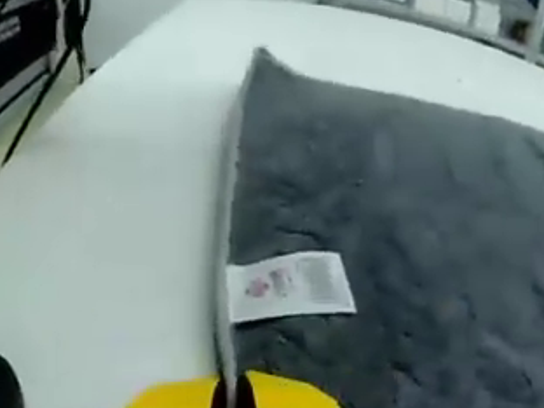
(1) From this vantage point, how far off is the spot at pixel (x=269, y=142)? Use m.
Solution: 0.248 m
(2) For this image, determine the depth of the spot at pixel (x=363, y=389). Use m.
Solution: 0.122 m
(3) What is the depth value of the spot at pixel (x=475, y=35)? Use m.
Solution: 2.149 m
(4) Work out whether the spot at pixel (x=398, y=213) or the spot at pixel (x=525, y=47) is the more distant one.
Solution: the spot at pixel (x=525, y=47)
